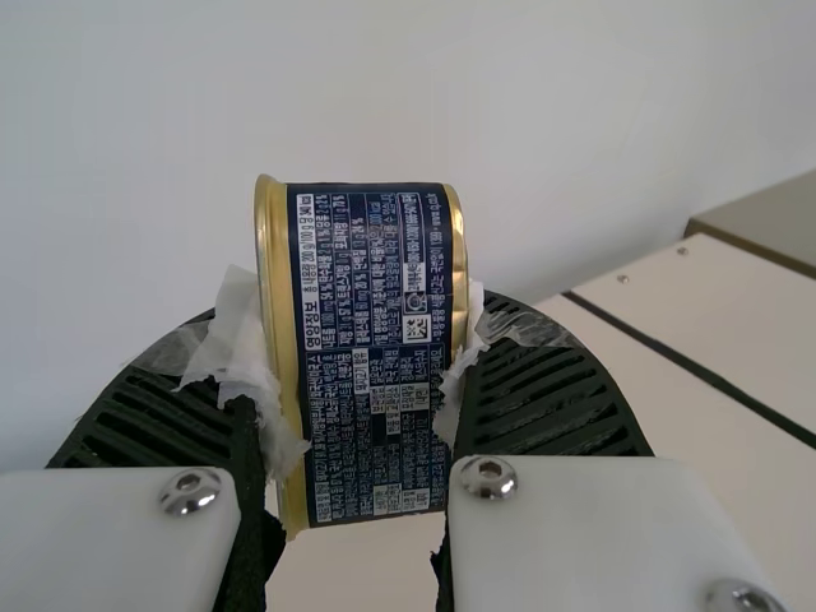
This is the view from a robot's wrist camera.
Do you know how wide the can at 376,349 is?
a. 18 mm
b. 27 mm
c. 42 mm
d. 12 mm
c

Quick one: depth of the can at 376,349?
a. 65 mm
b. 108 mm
b

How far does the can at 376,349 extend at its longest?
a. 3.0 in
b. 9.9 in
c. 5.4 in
a

